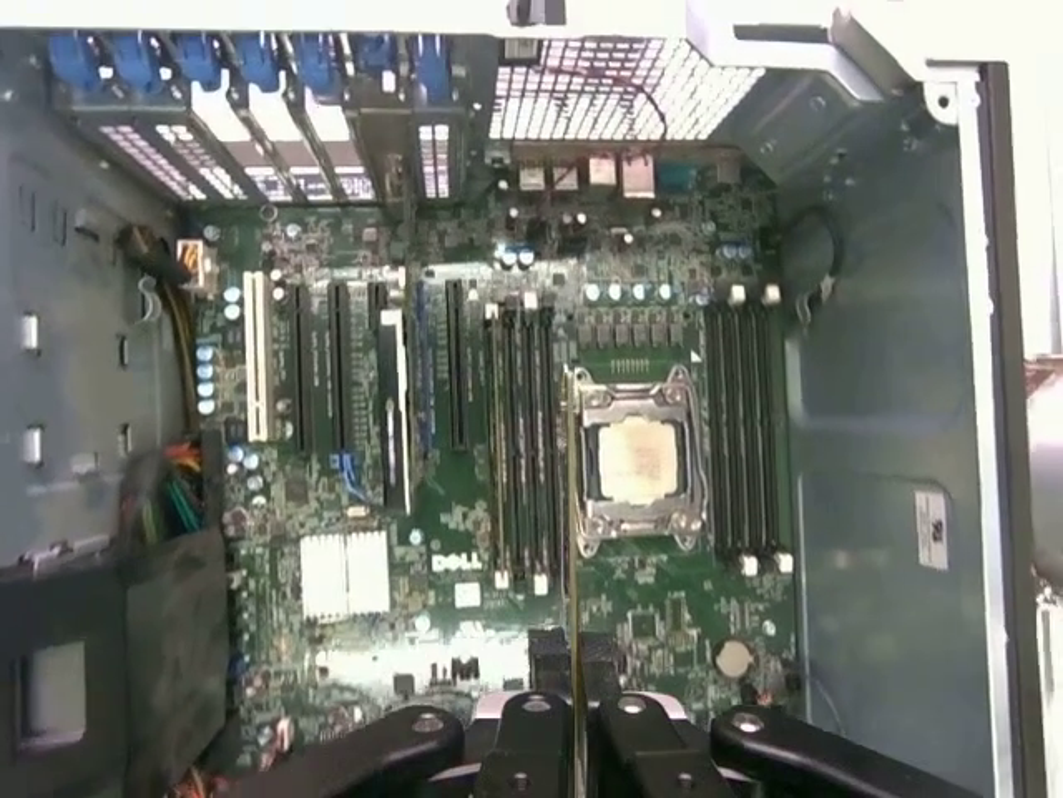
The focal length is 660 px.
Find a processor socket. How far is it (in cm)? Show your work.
Position in the image: (640, 431)
Opposite edges: (637, 384), (642, 535)
Apparent span = √((642 - 637)² + (535 - 384)²) = 151 px
Actual span ≈ 8.3 cm
Distance from the camera = focal length × actual span / apparent span = 660 × 8.3 / 151 = 36.3 cm
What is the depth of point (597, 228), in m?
0.37
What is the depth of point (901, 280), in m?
0.28
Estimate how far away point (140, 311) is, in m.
0.30
